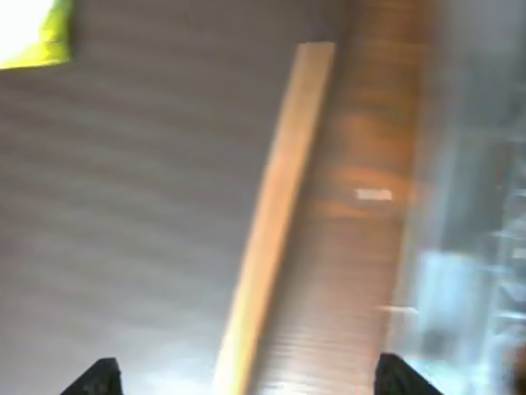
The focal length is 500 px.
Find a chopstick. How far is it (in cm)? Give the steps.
Location: (266, 250)
Endpoints: (243, 261), (280, 270)
Apparent size = √((280 - 243)² + (270 - 261)²) = 38 px
Physical size ≈ 2.0 cm
Distance from the camera = focal length × physical size / apparent size = 500 × 2.0 / 38 = 26.3 cm
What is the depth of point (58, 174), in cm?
26.8
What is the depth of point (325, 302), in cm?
25.2
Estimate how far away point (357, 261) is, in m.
0.25
